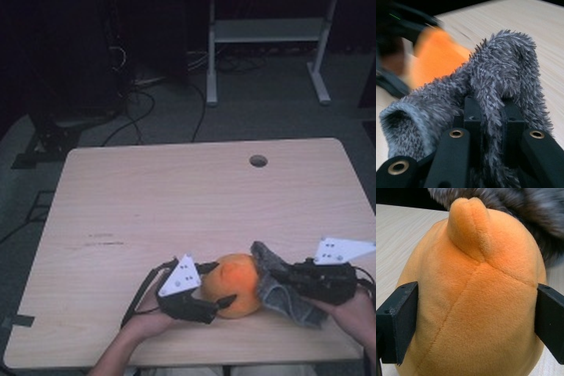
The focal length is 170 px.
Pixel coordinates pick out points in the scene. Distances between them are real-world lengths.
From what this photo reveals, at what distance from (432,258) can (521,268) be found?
42 millimetres

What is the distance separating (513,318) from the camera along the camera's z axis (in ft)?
0.251

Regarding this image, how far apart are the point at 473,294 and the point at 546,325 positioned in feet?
0.127

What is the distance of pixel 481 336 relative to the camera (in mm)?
74

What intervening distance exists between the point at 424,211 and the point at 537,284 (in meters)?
0.461

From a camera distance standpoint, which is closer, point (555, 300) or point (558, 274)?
point (555, 300)

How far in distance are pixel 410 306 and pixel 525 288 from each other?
0.053 meters

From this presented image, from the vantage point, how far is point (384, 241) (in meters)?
0.334

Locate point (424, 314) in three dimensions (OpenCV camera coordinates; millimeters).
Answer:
(-21, 15, 79)

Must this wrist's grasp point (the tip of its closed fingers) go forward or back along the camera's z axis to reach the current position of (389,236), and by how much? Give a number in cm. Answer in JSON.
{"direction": "forward", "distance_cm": 23.6}

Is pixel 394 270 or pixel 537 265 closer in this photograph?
pixel 537 265

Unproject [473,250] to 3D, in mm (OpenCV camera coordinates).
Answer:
(1, -14, 75)

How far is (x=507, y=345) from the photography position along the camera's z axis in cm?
7.7

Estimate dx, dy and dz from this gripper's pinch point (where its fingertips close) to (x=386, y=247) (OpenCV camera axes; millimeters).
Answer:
(-162, -75, 201)

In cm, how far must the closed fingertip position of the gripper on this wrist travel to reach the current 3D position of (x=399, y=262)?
20.6

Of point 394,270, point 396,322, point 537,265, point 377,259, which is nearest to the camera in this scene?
point 396,322

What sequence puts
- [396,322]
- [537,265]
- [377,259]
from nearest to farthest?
[396,322]
[537,265]
[377,259]

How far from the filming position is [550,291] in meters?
0.086

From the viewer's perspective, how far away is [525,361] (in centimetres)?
8.7

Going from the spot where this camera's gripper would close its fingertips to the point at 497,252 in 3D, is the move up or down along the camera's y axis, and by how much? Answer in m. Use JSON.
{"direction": "up", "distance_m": 0.020}

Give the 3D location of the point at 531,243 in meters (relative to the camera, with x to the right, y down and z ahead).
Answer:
(0.030, -0.019, 0.086)

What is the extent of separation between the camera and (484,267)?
2.96 inches

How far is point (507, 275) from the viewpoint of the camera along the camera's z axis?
76 millimetres

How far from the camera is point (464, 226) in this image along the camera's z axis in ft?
0.240

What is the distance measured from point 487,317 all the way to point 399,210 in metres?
0.512

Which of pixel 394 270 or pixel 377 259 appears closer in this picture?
pixel 394 270

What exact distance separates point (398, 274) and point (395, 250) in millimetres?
79
